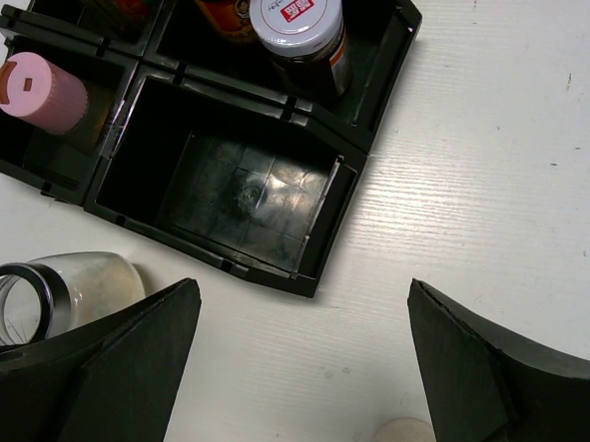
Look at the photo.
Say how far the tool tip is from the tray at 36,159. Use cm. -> 38.5 centimeters from the fingertips.
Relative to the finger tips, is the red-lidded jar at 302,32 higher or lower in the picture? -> In the picture, the red-lidded jar at 302,32 appears higher than the finger tips.
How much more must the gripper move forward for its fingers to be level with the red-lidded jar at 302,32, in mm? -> I'd say 184 millimeters.
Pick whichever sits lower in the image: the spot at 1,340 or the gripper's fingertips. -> In the image, the spot at 1,340 appears lower than the gripper's fingertips.
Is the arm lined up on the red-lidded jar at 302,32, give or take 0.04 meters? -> Yes.
